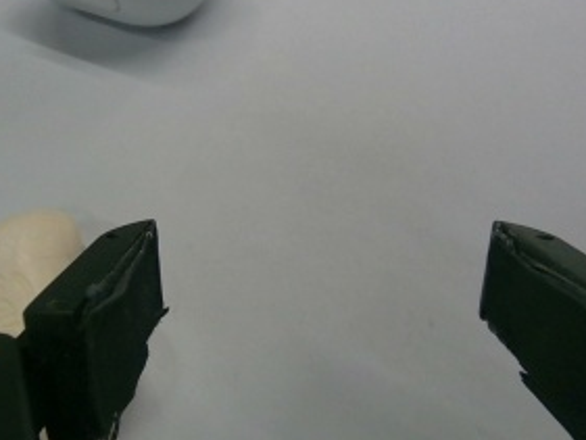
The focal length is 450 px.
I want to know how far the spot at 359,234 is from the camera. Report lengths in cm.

Somewhere near 19.8 cm.

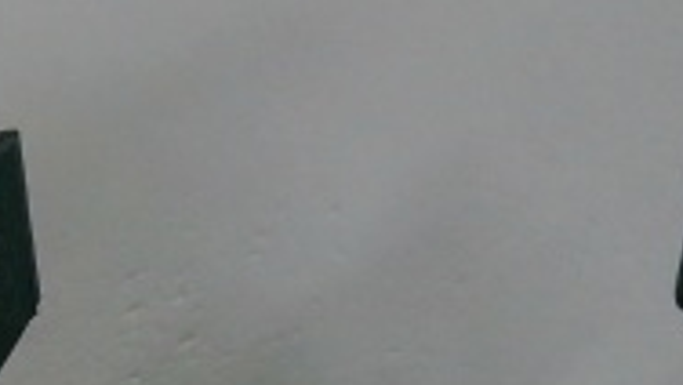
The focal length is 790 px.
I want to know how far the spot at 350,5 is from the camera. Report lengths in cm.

Somewhere near 20.0 cm.

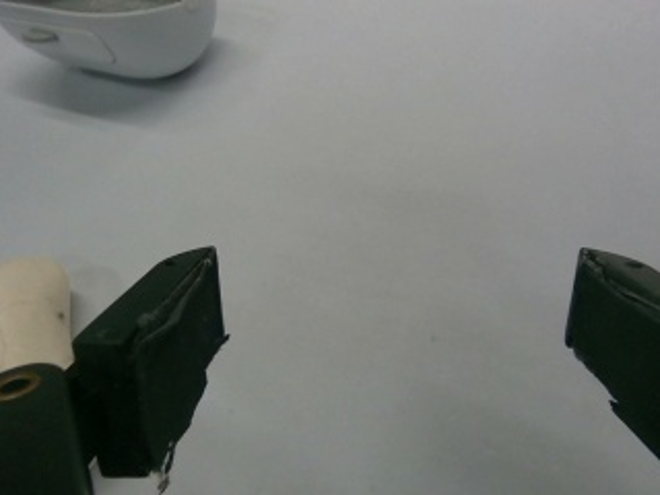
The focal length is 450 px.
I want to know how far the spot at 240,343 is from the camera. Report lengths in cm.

Somewhere near 17.0 cm.

